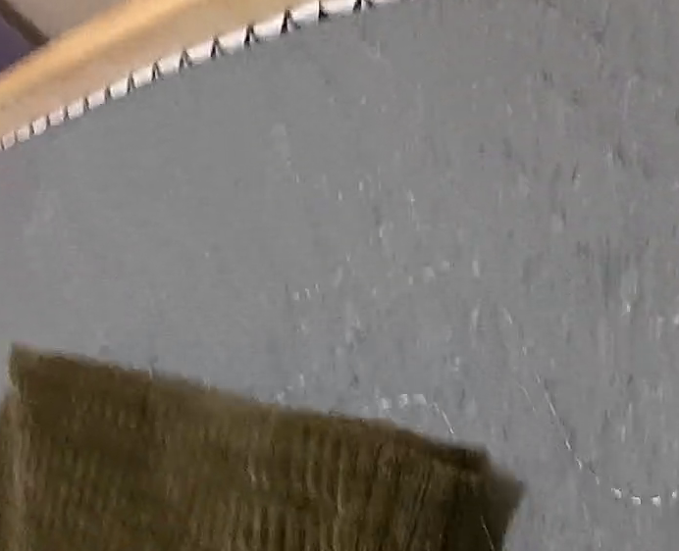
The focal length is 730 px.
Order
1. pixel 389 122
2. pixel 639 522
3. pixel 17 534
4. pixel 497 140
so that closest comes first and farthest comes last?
pixel 639 522
pixel 17 534
pixel 497 140
pixel 389 122

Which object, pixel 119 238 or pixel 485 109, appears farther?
pixel 119 238

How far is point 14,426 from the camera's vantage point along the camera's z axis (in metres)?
0.283

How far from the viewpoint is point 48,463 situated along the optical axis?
263 millimetres

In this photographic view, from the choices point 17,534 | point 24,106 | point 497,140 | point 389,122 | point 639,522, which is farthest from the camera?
point 24,106

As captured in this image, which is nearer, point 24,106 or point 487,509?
point 487,509

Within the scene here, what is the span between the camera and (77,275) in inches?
17.50

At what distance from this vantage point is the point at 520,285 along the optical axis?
25.2 centimetres

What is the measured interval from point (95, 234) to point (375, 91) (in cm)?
20.7

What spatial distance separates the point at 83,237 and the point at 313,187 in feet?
0.652

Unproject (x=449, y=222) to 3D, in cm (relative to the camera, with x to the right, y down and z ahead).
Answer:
(4.3, -2.2, 29.1)

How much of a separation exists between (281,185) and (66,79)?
14.88 inches

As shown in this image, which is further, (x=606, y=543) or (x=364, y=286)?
(x=364, y=286)

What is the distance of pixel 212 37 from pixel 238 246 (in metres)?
0.253

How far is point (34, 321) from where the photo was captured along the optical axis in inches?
17.54

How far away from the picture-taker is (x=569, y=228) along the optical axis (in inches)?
10.08

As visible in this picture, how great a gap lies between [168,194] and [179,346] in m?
0.136

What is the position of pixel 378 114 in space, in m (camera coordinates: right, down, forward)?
(0.019, -0.082, 0.367)

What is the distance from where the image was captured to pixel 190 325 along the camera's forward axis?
1.123ft

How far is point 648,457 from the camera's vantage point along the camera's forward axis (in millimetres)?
189

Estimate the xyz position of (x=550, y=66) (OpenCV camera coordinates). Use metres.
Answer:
(0.096, -0.100, 0.322)

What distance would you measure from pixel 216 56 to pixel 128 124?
0.089 meters

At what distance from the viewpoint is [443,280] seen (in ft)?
0.891
